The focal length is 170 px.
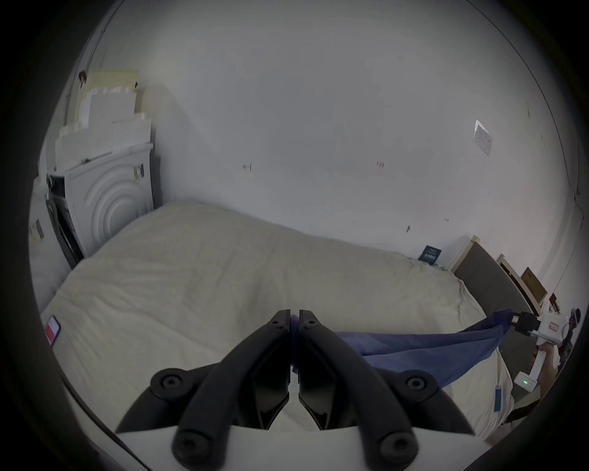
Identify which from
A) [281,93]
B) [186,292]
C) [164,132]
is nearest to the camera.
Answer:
[186,292]

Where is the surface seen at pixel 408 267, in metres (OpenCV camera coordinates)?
(0.652, 0.182, 0.858)

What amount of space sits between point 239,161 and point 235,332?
777 mm

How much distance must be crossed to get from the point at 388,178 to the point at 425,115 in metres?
0.426

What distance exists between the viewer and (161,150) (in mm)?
790

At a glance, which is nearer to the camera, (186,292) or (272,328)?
(272,328)

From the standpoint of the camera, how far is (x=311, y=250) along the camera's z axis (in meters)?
0.803

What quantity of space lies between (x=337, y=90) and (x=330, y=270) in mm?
814

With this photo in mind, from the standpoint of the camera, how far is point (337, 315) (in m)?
0.511

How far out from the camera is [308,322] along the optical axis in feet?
0.296

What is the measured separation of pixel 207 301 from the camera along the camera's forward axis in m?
0.433

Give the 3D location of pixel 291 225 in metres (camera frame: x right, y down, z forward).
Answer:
(-0.019, -0.060, 0.970)

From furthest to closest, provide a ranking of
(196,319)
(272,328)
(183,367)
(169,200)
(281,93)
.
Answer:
(169,200) → (281,93) → (196,319) → (183,367) → (272,328)

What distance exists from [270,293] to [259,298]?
4.2 centimetres

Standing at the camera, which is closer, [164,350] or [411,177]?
[164,350]

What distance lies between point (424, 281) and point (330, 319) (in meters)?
0.661

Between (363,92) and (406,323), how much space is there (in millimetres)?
1002

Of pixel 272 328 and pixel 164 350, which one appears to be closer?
pixel 272 328

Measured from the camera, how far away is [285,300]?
521mm

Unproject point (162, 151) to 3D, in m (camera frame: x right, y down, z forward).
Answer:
(-0.831, -0.527, 0.797)

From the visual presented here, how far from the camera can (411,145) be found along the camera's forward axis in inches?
26.53

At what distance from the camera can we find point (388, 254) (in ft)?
3.053

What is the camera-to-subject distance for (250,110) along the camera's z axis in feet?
2.218
